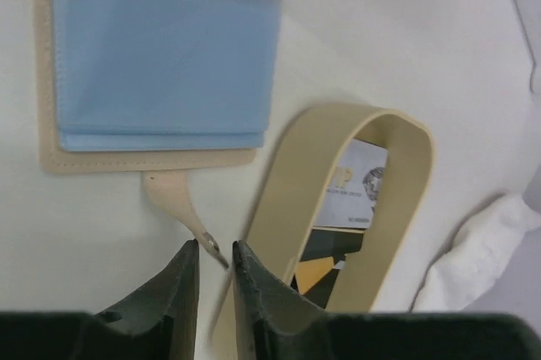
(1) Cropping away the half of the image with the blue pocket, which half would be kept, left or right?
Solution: right
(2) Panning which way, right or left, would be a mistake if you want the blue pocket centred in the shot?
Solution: right
